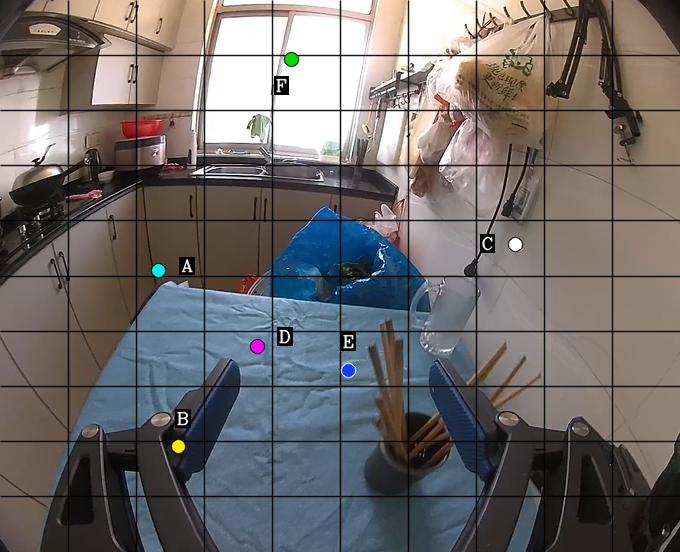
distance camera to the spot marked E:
46 centimetres
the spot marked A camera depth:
151 centimetres
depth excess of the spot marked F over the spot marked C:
93 centimetres
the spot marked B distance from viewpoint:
6 centimetres
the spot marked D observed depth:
47 centimetres
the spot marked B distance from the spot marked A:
183 centimetres
